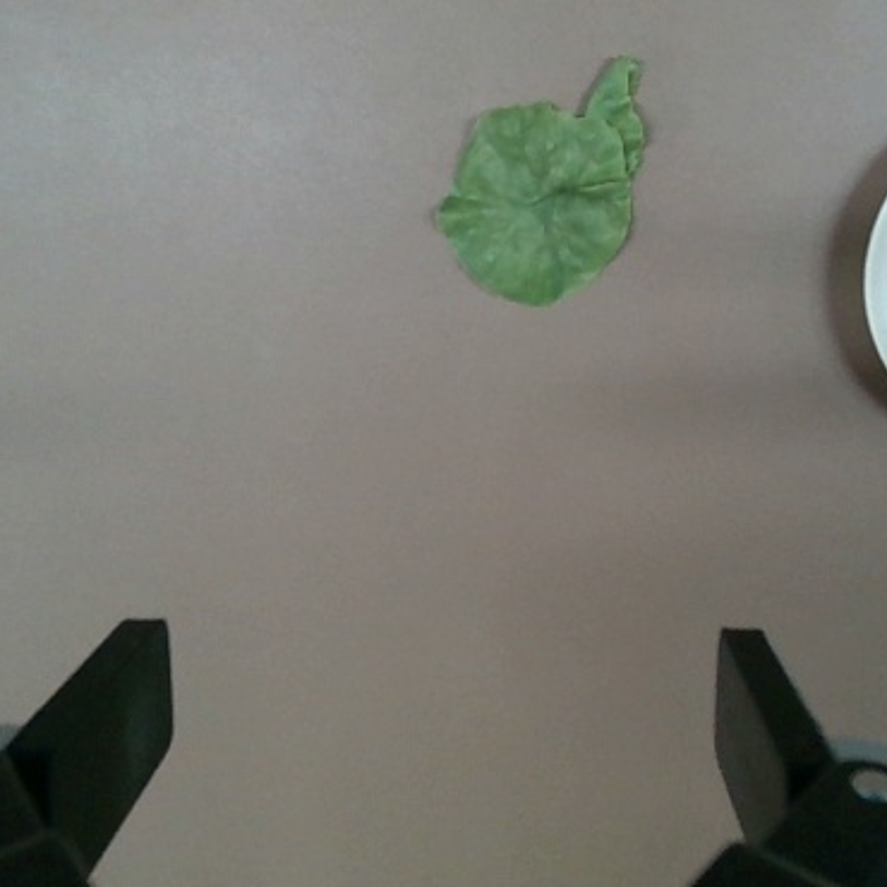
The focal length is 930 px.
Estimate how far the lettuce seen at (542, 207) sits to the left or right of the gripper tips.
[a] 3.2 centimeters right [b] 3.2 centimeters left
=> a
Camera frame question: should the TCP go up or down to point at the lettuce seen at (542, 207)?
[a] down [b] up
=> b
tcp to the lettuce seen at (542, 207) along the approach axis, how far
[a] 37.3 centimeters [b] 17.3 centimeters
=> a
